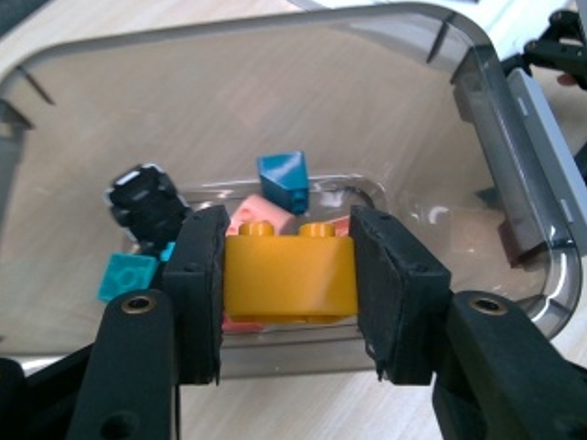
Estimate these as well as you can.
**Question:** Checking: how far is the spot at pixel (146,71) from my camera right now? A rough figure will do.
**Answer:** About 211 millimetres

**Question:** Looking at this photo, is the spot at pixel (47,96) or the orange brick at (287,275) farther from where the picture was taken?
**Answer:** The spot at pixel (47,96)

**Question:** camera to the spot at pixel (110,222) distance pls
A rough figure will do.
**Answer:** About 272 millimetres

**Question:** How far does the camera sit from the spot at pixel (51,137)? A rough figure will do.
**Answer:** About 211 millimetres

